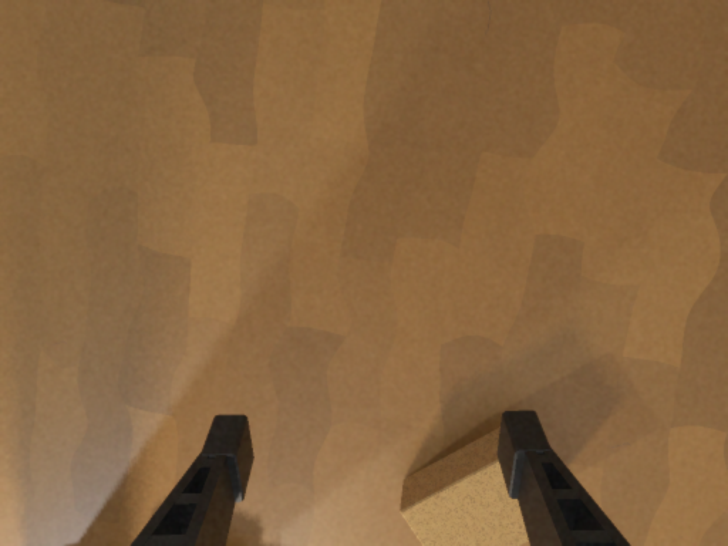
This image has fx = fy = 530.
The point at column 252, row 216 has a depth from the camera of 28cm.
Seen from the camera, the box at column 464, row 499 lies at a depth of 26cm.
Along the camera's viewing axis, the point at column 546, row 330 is 27cm out.
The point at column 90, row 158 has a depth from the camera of 29cm.
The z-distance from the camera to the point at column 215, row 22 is 27cm.
